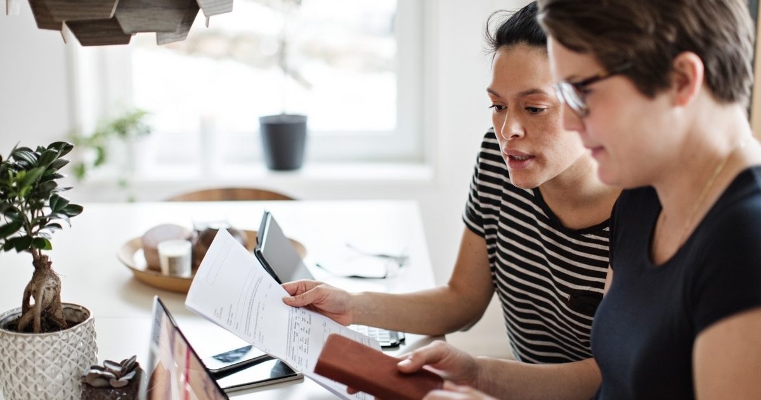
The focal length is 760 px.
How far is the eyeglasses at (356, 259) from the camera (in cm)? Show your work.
Edge pixels: (319, 256), (401, 270)
Actual size ≈ 19.1 cm
Apparent size = √((401 - 319)² + (270 - 256)²) = 83 px
Distance from the camera = focal length × actual size / apparent size = 760 × 19.1 / 83 = 174.9 cm
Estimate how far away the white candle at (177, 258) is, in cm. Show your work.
Edge pixels: (175, 239), (175, 277)
Actual size ≈ 7.8 cm
Apparent size = 277 - 239 = 38 px
Distance from the camera = focal length × actual size / apparent size = 760 × 7.8 / 38 = 156.0 cm
